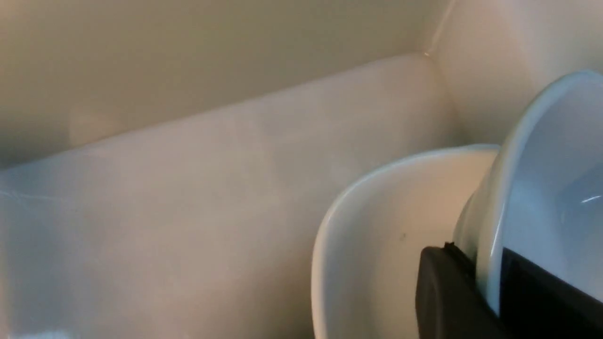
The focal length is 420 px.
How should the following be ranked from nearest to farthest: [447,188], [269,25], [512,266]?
[512,266]
[447,188]
[269,25]

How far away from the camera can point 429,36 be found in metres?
0.304

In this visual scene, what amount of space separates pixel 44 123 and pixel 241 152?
0.129 metres

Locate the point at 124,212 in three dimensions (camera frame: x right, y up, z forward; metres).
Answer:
(-0.127, -0.026, 0.302)

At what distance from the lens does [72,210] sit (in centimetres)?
30.4

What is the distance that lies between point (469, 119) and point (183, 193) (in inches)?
8.18

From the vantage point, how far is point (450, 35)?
0.288 metres

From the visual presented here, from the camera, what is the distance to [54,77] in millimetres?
244

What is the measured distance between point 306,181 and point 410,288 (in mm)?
131

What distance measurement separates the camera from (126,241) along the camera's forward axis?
0.297 m

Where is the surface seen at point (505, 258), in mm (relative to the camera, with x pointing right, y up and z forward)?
(51, -21, 109)

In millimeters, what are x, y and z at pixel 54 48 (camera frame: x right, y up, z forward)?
(-131, 66, 225)

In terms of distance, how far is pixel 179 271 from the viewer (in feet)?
0.954

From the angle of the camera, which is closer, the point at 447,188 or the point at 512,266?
the point at 512,266

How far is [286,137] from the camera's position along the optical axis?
1.024ft

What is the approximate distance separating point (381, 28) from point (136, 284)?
23.9cm

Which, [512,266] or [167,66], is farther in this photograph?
[167,66]

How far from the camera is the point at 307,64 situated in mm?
297

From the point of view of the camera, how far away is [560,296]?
9.2 centimetres

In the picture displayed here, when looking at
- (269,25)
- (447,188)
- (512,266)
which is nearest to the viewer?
(512,266)

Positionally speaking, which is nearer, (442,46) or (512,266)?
(512,266)

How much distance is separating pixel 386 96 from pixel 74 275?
25.4 cm

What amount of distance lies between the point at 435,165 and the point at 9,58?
22.1 centimetres
